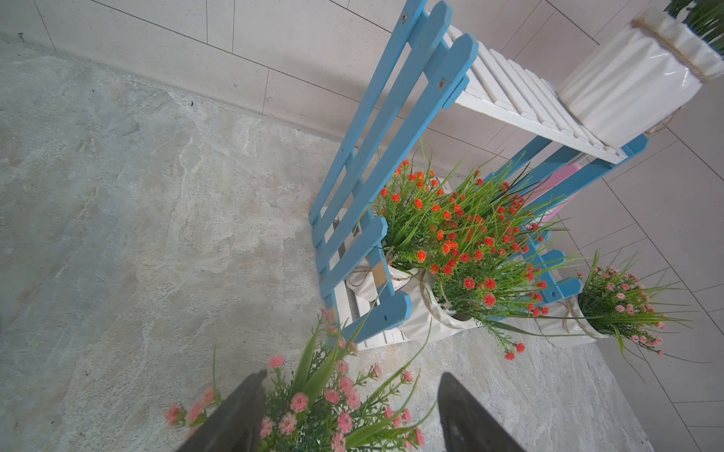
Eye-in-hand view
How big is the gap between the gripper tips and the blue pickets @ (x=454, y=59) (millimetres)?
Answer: around 175 millimeters
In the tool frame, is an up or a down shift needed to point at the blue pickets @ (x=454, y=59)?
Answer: up
